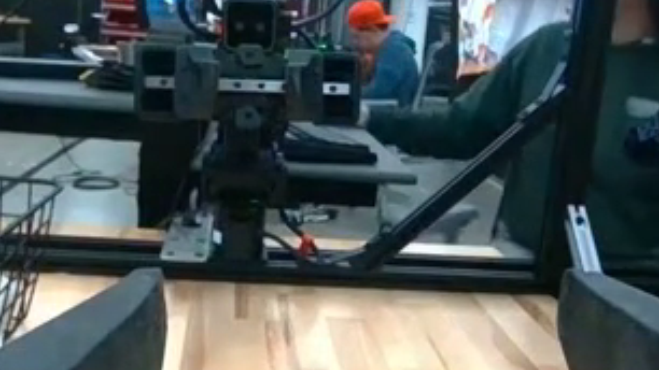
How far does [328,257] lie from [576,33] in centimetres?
36.2

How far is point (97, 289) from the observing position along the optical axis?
691 mm

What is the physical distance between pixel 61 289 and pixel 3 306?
9.6 centimetres

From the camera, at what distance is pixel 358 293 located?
757 millimetres

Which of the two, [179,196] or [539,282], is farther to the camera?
[179,196]

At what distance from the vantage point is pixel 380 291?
77.2 cm

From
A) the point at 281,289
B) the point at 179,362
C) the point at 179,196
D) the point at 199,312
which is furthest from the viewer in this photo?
the point at 179,196

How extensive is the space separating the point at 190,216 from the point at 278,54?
350mm

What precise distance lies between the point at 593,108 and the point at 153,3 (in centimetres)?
64.0

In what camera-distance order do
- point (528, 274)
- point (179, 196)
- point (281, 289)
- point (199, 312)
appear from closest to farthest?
point (199, 312)
point (281, 289)
point (528, 274)
point (179, 196)

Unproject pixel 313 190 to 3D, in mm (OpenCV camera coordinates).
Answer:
(-27, 8, 1114)

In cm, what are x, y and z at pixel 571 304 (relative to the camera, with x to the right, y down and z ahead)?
(3.6, 1.8, 10.5)

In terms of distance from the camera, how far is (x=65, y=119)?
1045 millimetres

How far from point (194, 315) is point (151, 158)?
469 millimetres

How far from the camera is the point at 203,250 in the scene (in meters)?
0.772

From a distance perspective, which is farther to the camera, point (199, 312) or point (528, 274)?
point (528, 274)

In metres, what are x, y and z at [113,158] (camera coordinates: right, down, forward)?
(-0.362, -0.045, 1.153)

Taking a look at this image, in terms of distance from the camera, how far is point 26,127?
3.426 feet

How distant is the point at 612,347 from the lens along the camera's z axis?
9.2 cm

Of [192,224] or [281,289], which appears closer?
[281,289]

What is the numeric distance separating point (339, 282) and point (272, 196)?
125 millimetres

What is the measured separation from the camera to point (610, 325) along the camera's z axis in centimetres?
9.3

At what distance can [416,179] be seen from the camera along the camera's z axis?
1113 mm
